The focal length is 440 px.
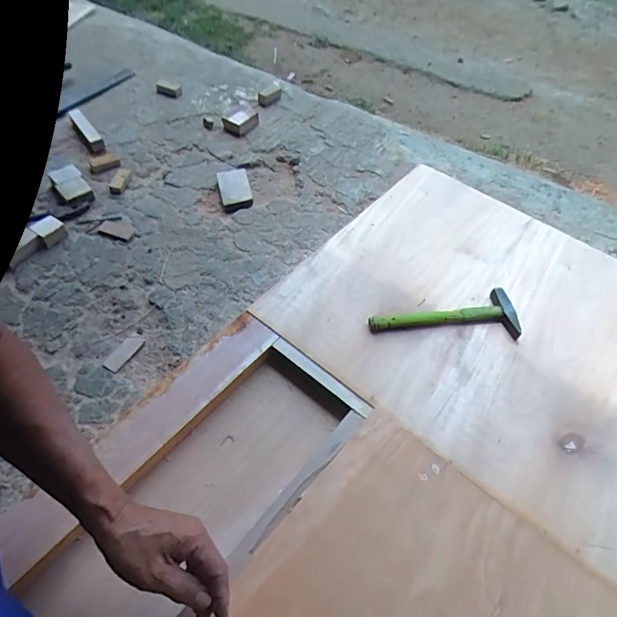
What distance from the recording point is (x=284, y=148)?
1126 mm

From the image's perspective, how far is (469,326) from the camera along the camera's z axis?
0.71 metres

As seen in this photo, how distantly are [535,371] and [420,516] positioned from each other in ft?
0.98

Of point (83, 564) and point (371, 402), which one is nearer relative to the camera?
point (83, 564)

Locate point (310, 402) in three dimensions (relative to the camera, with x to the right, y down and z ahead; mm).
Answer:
(3, 141, 657)

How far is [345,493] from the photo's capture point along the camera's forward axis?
55.2cm

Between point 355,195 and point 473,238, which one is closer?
point 473,238

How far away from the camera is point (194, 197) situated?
1.02m

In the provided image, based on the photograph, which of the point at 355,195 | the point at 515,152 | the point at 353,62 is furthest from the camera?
the point at 353,62

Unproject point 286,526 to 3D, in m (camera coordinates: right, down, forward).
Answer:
(-0.027, 0.264, 0.531)

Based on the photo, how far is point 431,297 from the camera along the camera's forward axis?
74.2cm

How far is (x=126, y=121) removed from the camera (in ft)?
3.75

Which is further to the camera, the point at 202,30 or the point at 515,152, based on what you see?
the point at 202,30

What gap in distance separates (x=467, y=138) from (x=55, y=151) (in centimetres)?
118.3

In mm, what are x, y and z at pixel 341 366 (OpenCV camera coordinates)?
(49, 87, 660)

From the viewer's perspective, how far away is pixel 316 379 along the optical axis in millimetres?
648

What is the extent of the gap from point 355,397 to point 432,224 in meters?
0.40

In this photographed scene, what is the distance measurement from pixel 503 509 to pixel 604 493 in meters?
0.14

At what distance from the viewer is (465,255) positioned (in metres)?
0.81

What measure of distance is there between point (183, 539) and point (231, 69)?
134.6cm

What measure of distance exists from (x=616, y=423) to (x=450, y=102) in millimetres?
1280

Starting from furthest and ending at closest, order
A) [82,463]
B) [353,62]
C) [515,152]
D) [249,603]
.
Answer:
1. [353,62]
2. [515,152]
3. [249,603]
4. [82,463]

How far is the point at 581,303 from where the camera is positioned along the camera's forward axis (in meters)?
0.74
